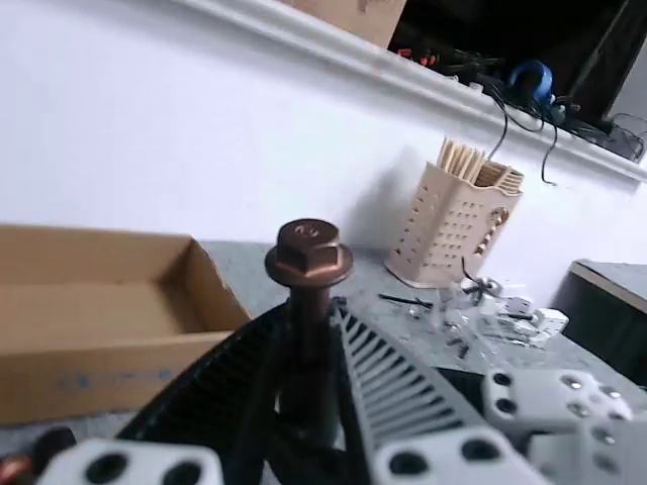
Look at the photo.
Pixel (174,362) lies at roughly 27.3cm from the camera.
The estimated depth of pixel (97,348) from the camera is 24.0cm.
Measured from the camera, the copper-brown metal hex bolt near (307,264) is 11.3cm away.
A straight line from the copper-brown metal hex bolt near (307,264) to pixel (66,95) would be 38.8cm long.
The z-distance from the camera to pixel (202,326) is 35.9cm.
